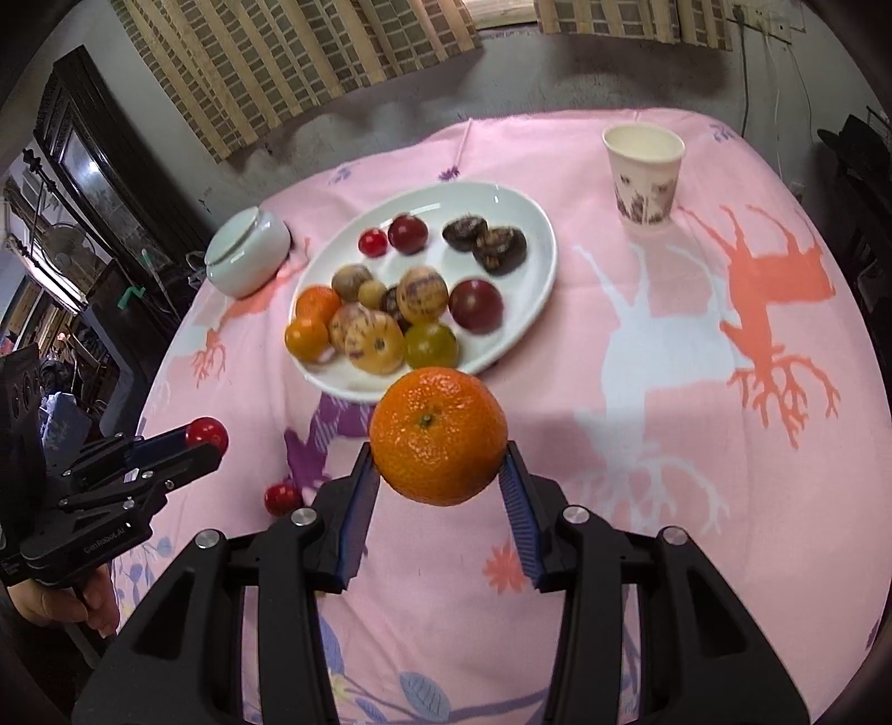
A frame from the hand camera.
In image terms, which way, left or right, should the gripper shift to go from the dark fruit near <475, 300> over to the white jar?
Left

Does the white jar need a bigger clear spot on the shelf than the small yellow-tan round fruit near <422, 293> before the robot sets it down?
Yes

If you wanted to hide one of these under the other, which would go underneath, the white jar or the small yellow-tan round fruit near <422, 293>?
The small yellow-tan round fruit

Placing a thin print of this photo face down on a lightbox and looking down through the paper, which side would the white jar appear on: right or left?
Right

